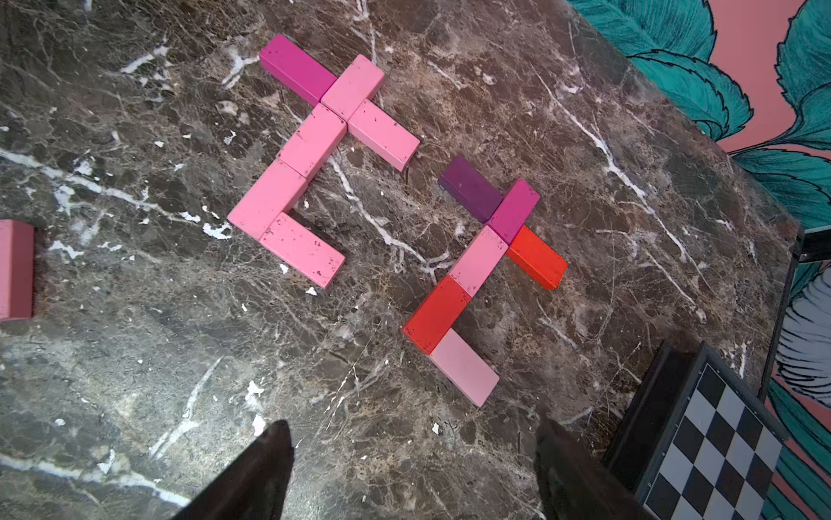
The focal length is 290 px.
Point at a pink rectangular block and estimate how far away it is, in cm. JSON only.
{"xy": [454, 356], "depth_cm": 24.7}
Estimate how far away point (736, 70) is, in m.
0.360
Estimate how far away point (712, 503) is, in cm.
25.8
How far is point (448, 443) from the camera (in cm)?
24.9
